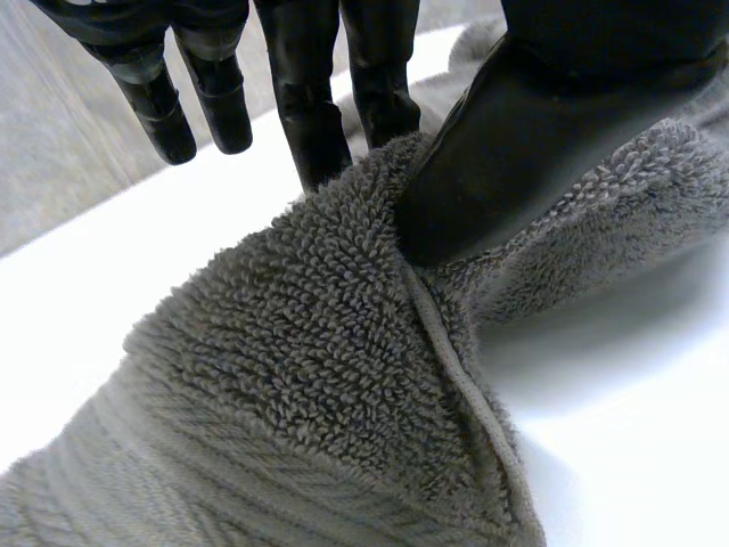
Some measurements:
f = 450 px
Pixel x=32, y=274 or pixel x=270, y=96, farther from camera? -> Pixel x=270, y=96.
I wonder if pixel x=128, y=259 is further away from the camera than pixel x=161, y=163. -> Nope.
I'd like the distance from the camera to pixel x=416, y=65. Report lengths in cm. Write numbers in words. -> Seventy-three centimetres.
